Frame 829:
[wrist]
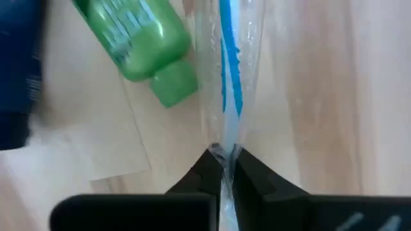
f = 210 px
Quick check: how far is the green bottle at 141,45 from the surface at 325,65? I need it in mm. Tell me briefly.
roughly 92 mm

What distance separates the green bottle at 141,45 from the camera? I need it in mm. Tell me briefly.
Maybe 89 mm.

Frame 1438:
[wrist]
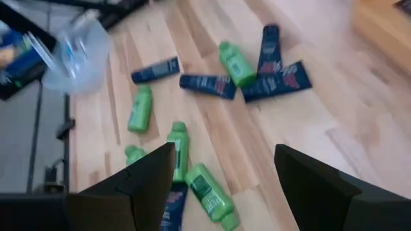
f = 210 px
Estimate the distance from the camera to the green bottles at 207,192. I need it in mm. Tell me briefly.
Roughly 291 mm.

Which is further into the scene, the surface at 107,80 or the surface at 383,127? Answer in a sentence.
The more distant is the surface at 107,80.

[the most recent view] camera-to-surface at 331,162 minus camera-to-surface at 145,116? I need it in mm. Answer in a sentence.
Depth difference is -133 mm.

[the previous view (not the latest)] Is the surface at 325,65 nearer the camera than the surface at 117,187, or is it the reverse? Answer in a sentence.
It looks like the surface at 325,65 is nearer.

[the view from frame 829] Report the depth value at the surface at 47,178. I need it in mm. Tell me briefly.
Somewhere near 137 mm.

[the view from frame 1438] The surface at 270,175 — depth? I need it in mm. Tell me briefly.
291 mm, roughly.

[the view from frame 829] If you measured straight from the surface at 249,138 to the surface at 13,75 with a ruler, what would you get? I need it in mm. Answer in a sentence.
I'd say 127 mm.

